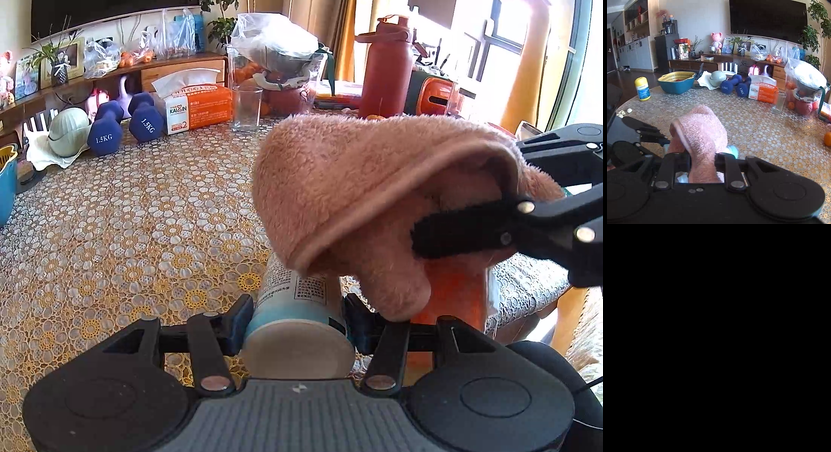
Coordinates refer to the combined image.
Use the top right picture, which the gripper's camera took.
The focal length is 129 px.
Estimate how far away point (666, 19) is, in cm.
219.9
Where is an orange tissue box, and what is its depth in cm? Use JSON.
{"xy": [763, 91], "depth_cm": 48.8}
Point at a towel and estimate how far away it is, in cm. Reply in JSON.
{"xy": [702, 131], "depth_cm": 11.2}
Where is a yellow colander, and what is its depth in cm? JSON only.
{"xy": [676, 83], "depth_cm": 54.4}
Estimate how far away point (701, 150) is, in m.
0.102
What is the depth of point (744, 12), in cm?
134.3
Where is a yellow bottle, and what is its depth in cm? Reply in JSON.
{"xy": [642, 88], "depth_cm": 54.4}
